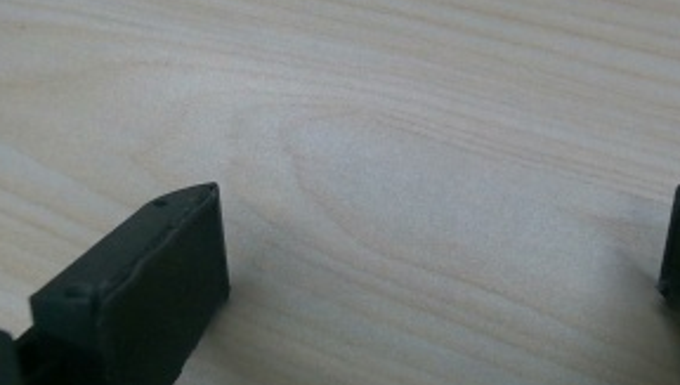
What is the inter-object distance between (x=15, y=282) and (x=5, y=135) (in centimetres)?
3.7

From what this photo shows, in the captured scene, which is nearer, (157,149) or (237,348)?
(237,348)

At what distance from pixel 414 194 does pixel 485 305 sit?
2.7 cm

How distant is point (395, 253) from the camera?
0.332 ft

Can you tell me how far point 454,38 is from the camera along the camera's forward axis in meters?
0.124

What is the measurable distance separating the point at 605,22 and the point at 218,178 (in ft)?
0.333

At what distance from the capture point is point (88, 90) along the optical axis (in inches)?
5.03

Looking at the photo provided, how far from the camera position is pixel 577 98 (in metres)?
0.113

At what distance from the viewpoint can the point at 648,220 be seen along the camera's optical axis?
9.8 centimetres

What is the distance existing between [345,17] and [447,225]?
2.45 inches

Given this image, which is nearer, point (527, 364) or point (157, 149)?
point (527, 364)

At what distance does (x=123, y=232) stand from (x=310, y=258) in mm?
39

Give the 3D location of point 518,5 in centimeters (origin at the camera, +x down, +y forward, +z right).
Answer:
(-4.8, 12.7, 4.6)

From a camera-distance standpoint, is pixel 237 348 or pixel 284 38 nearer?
pixel 237 348

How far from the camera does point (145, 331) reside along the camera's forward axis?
0.066 meters

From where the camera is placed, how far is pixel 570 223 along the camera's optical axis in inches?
3.93

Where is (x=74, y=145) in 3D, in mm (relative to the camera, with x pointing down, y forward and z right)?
(-11, 121, -59)

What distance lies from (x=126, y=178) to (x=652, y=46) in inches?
4.98

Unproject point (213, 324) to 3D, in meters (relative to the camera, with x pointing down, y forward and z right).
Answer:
(0.024, 0.099, -0.023)

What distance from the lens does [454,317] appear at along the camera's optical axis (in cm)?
9.4

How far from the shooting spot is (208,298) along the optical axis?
8.5 centimetres
